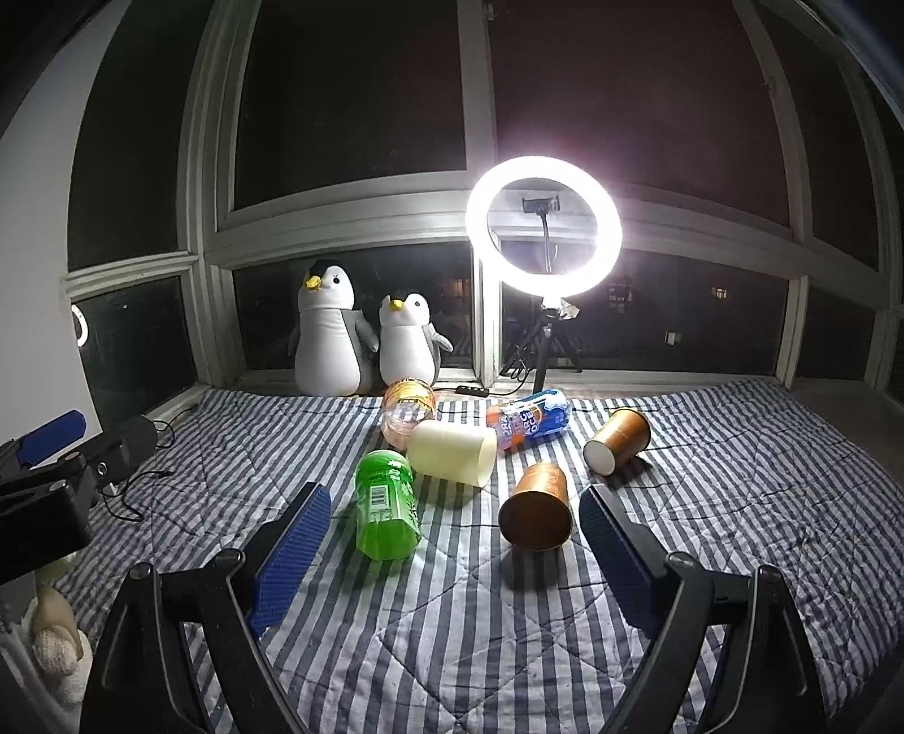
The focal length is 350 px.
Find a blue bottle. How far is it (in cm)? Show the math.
Pixel: (529, 421)
Opposite edges: (523, 398), (536, 438)
Apparent span = sqrt((536 - 523)^2 + (438 - 398)^2) = 42 px
Physical span: about 6.2 cm
Distance from the camera = focal length * physical span / apparent span = 350 * 6.2 / 42 = 51.7 cm
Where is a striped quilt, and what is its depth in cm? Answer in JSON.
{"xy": [452, 621], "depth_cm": 25.0}
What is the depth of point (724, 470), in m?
0.395
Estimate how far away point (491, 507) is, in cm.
39.3
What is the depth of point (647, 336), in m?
0.743
